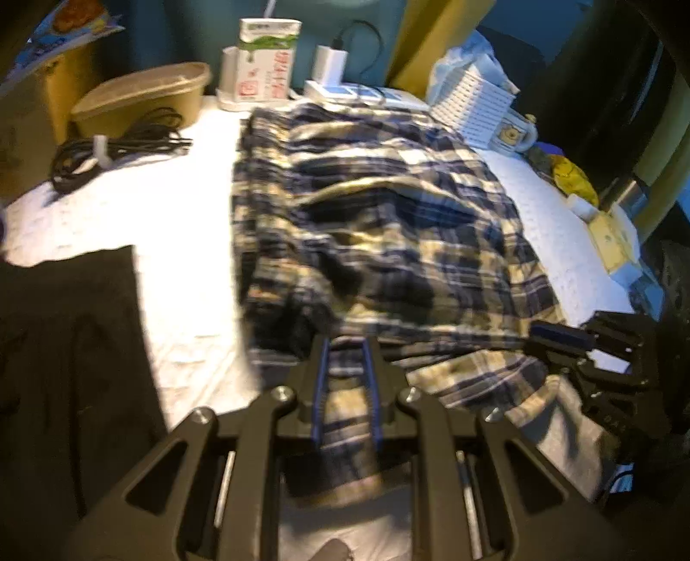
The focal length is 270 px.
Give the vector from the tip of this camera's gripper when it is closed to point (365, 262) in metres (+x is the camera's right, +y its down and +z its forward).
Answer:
(0.012, -0.044, 0.007)

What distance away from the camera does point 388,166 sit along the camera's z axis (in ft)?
0.534

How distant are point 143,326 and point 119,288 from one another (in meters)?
0.025

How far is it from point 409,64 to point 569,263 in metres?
0.371

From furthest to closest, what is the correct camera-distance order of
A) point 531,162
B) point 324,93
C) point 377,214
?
point 531,162 → point 324,93 → point 377,214

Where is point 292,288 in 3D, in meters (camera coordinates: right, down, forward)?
(-0.024, 0.004, 0.120)

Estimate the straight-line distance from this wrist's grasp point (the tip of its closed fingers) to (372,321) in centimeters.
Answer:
2.1

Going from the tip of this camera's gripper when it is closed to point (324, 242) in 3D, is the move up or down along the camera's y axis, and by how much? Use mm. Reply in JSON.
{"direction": "up", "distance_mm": 55}

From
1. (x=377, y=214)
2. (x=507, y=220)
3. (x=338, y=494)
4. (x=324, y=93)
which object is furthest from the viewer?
(x=324, y=93)

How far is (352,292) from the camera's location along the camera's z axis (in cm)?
13.7

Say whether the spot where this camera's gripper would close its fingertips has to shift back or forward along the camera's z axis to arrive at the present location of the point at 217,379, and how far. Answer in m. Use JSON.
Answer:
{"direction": "back", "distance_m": 0.024}

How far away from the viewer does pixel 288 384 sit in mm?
86

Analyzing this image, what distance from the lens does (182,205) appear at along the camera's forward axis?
0.503 ft

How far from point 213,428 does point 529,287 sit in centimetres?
23.0

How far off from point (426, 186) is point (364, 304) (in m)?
0.088

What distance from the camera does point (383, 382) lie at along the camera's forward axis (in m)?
0.087

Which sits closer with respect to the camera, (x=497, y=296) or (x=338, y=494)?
(x=338, y=494)

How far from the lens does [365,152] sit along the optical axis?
0.547 feet

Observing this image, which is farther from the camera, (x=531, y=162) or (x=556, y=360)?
(x=531, y=162)

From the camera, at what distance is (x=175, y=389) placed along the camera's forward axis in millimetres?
98

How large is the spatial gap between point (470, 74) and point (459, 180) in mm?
206

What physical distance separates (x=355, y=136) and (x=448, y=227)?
98 millimetres

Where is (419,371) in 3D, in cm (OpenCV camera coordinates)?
(4.1, 5.0, 13.1)

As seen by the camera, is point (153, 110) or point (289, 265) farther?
point (153, 110)

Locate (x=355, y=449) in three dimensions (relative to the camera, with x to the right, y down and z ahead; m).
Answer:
(0.006, 0.074, 0.098)

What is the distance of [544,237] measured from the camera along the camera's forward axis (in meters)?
0.266

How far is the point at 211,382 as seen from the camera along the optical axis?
105mm
